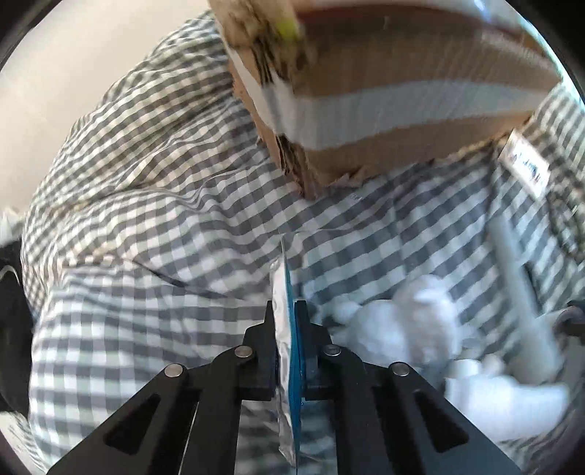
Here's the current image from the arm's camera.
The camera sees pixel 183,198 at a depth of 7.1 inches.
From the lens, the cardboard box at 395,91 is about 2.2 inches away.
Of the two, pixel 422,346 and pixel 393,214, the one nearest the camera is pixel 422,346.
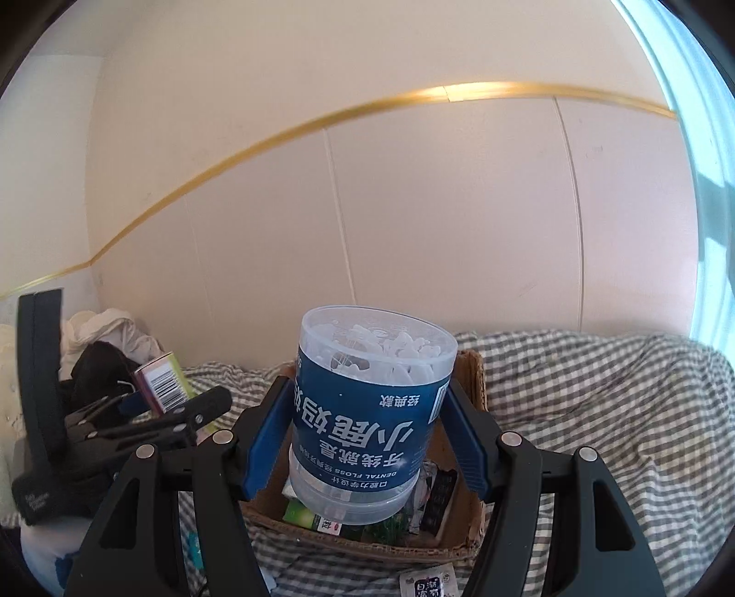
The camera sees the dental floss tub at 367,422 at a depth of 3.4 inches.
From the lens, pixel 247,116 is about 17.5 inches away.
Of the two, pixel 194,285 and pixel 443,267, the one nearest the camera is pixel 443,267.
